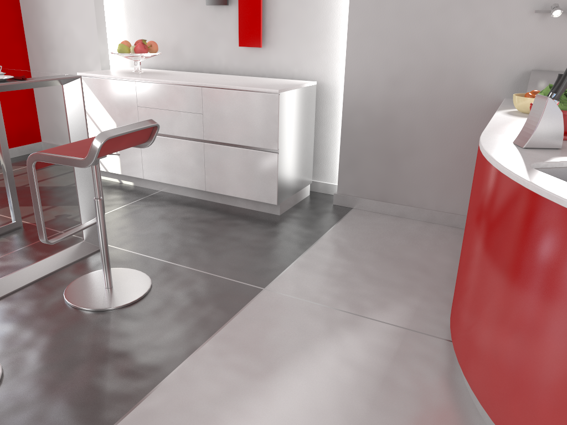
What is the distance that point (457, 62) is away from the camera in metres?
3.05

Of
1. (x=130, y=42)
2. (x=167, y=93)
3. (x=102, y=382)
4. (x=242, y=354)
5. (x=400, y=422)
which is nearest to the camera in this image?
(x=400, y=422)

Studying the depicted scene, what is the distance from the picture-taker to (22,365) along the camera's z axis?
193cm

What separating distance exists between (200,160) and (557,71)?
2349 mm

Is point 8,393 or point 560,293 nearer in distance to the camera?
point 560,293

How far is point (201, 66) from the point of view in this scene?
4149 millimetres

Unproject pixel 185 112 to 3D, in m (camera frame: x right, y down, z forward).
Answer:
(-0.71, -0.72, 3.54)

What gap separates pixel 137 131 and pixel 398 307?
58.0 inches

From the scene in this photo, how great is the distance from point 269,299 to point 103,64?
3.06 meters

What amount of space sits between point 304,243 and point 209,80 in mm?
1421

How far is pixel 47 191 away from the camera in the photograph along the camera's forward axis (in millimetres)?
3883

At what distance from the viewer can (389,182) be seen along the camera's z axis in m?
3.49

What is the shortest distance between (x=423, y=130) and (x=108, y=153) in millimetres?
2067

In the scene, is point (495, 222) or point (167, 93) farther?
point (167, 93)

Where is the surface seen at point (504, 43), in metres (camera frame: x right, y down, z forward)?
(1.30, -1.00, 2.90)

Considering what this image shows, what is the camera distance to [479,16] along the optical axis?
2916 mm

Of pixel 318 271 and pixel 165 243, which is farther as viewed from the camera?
pixel 165 243

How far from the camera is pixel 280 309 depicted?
2.35 metres

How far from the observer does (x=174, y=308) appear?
233 centimetres

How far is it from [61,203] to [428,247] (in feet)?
8.59

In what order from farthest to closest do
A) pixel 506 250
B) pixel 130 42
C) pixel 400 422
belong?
pixel 130 42 → pixel 400 422 → pixel 506 250

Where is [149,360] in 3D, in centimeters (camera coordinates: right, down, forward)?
(-54, 59, 197)

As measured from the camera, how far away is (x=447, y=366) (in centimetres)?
198
